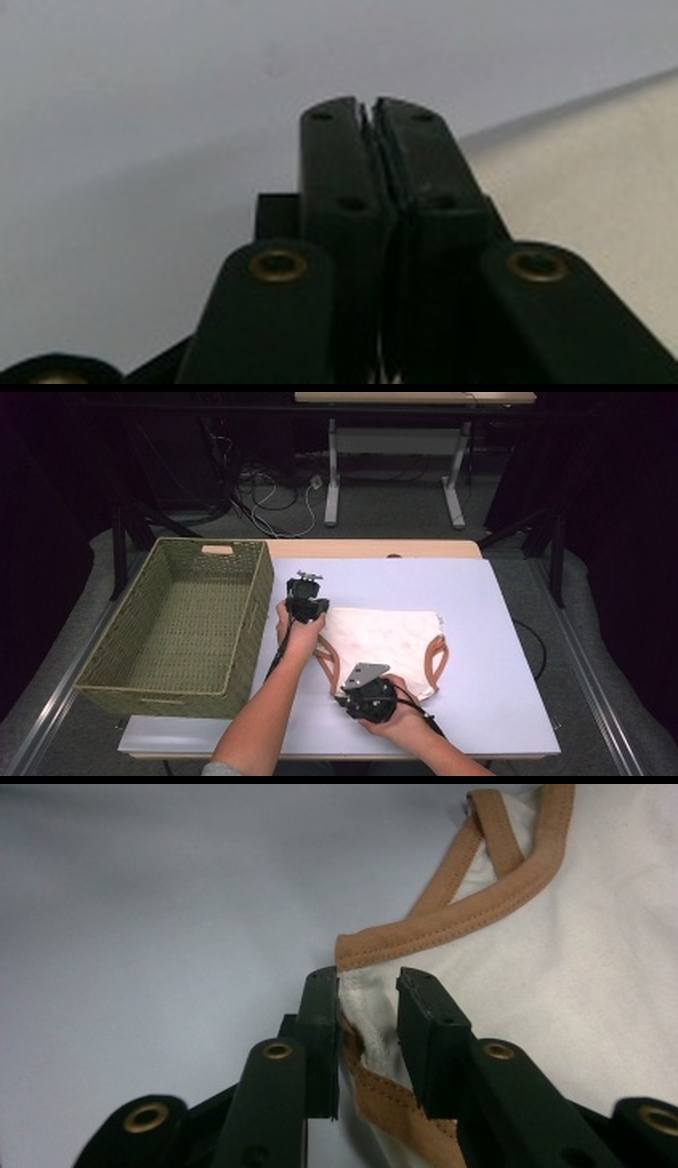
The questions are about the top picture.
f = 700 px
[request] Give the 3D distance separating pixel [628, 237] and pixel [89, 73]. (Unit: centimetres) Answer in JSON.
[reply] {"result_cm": 12.5}
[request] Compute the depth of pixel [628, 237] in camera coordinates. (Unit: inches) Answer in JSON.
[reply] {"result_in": 6.2}
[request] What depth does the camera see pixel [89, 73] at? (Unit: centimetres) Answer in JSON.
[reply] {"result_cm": 15.2}
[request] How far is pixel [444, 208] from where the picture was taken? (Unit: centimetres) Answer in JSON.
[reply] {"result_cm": 8.9}
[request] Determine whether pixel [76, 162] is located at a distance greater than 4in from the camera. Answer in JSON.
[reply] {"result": true}
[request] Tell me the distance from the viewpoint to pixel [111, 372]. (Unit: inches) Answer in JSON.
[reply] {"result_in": 2.5}
